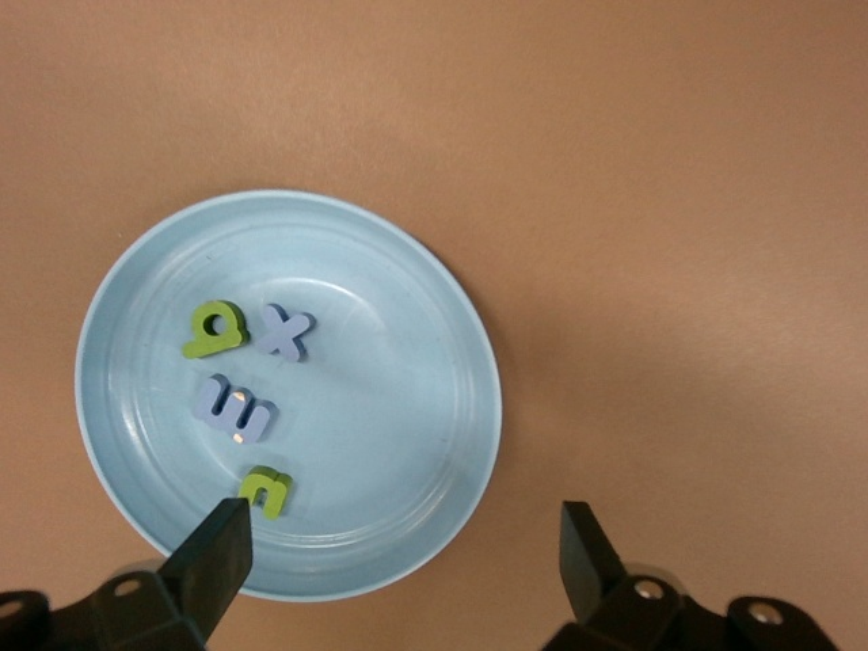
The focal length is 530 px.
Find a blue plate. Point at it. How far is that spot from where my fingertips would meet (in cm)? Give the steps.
Where the fingertips would meet: pixel (405, 529), depth ≈ 16.4 cm
Blue plate: pixel (384, 430), depth ≈ 26.4 cm
Ahead = object depth - fingertip depth = 26.4 - 16.4 = 10.0 cm
Right of the fingertips ≈ -1.7 cm
Down from the fingertips ≈ -1.2 cm
Total distance = √(ahead² + right² + down²) = √(10.0² + (-1.7)² + (-1.2)²) = 10.2 cm
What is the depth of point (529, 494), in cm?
27.2
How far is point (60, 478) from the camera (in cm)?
28.2
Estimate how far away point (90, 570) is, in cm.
29.3
